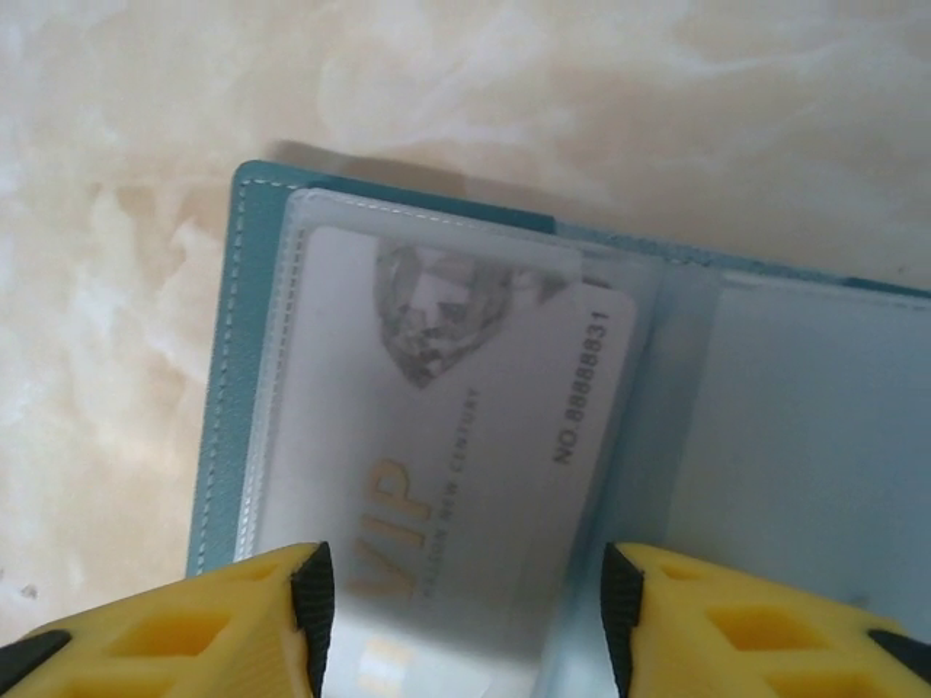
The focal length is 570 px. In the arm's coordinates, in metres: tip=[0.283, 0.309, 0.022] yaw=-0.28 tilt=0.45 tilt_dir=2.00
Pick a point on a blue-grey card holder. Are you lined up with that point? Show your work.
Blue-grey card holder: at (234, 362)
Spot straight below the gripper: (476, 560)
Offset right in the image ≈ -0.050 m
Offset up in the image ≈ 0.032 m
Image right, in the arm's axes = (cos(yaw), sin(yaw)) = (cos(-0.28), sin(-0.28)) = (0.961, -0.276)
Image up, in the arm's axes = (-sin(yaw), cos(yaw)) = (0.276, 0.961)
Move = offset right × image right + offset up × image up = -0.050 × (0.961, -0.276) + 0.032 × (0.276, 0.961) = (-0.039, 0.045) m
New position = tip + move = (0.283, 0.309) + (-0.039, 0.045) = (0.244, 0.354) m
Length of the move = √((-0.039)² + 0.045²) = 0.060 m
Lined up (within 0.02 m)? 0.060 ≥ 0.02, so no
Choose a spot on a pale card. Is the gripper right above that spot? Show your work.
Pale card: at (467, 420)
Spot straight below the gripper: (476, 560)
Offset right in the image ≈ -0.002 m
Offset up in the image ≈ 0.024 m
Image right, in the arm's axes = (cos(yaw), sin(yaw)) = (cos(-0.28), sin(-0.28)) = (0.961, -0.276)
Image up, in the arm's axes = (-sin(yaw), cos(yaw)) = (0.276, 0.961)
Move = offset right × image right + offset up × image up = -0.002 × (0.961, -0.276) + 0.024 × (0.276, 0.961) = (0.005, 0.024) m
New position = tip + move = (0.283, 0.309) + (0.005, 0.024) = (0.288, 0.333) m
Length of the move = √(0.005² + 0.024²) = 0.025 m
Lined up (within 0.02 m)? 0.025 ≥ 0.02, so no
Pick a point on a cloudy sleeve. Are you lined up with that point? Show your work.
Cloudy sleeve: at (313, 240)
Spot straight below the gripper: (476, 560)
Offset right in the image ≈ -0.029 m
Offset up in the image ≈ 0.054 m
Image right, in the arm's axes = (cos(yaw), sin(yaw)) = (cos(-0.28), sin(-0.28)) = (0.961, -0.276)
Image up, in the arm's axes = (-sin(yaw), cos(yaw)) = (0.276, 0.961)
Move = offset right × image right + offset up × image up = -0.029 × (0.961, -0.276) + 0.054 × (0.276, 0.961) = (-0.013, 0.060) m
New position = tip + move = (0.283, 0.309) + (-0.013, 0.060) = (0.270, 0.369) m
Length of the move = √((-0.013)² + 0.060²) = 0.061 m
Lined up (within 0.02 m)? 0.061 ≥ 0.02, so no
